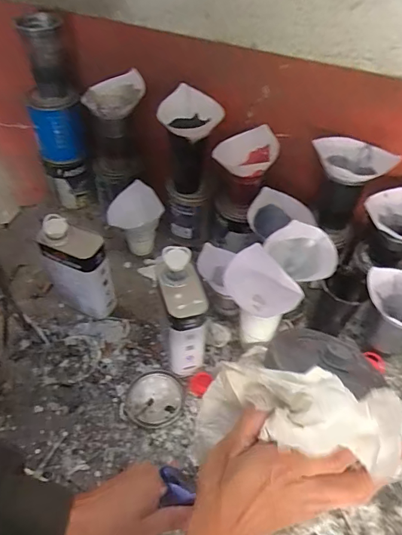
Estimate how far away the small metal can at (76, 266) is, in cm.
77.5
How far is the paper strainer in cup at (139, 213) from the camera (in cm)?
91.4
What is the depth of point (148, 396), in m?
0.711
